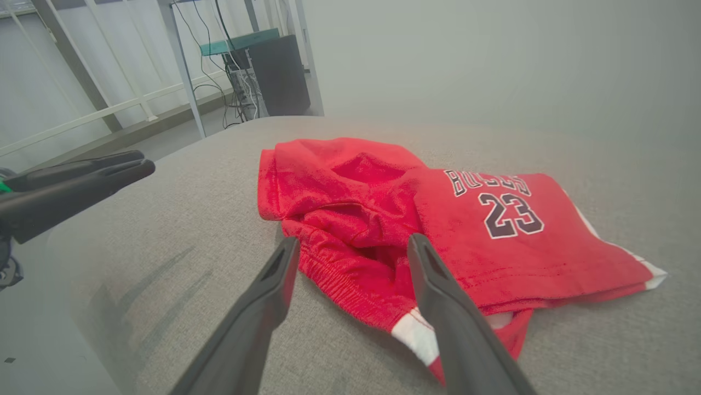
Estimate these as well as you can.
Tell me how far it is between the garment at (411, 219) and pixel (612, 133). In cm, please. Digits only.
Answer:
63.6
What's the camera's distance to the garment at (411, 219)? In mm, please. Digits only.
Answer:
171
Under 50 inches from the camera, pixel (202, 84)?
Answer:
No
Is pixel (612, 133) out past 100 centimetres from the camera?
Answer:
No
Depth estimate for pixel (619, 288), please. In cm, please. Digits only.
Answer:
15.2
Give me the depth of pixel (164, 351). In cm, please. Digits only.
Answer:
19.7
